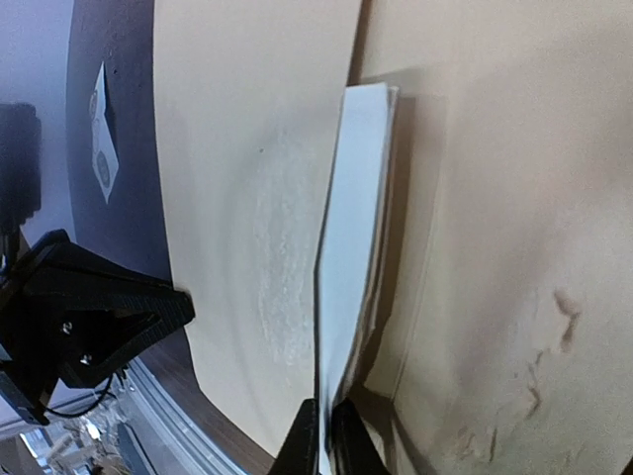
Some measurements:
How far from the camera would you say pixel (341,157) is in cm?
=> About 7.5 cm
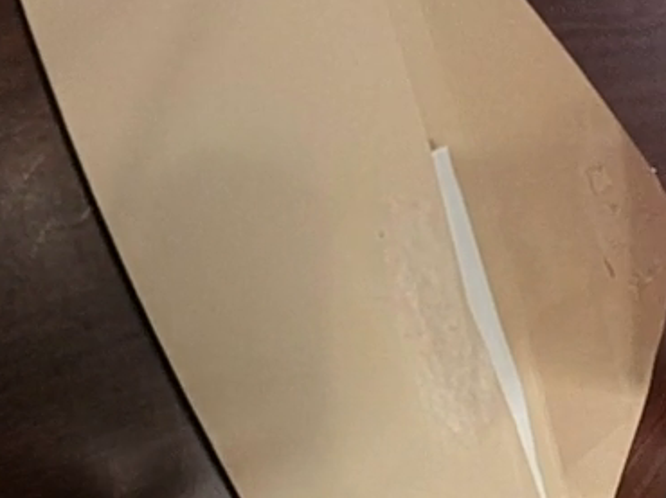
How far from the camera would you say pixel (42,171) is in cm?
=> About 10.4 cm
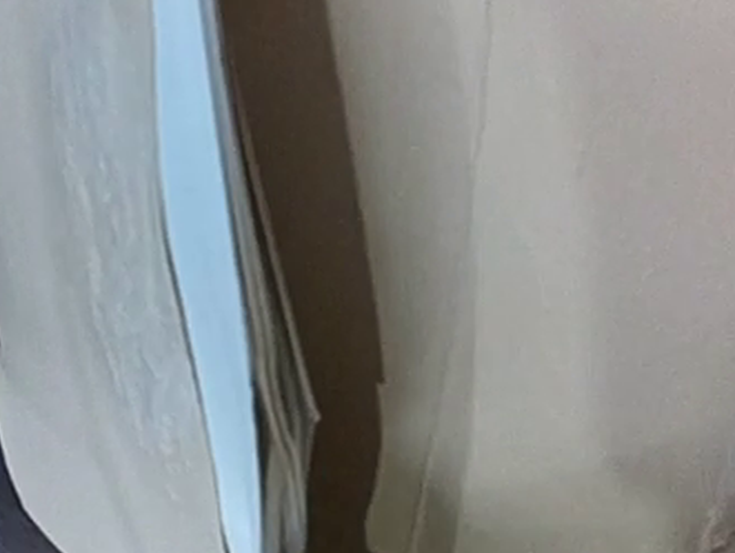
How far from the camera would you say pixel (196,36) is in cm?
=> About 8.2 cm
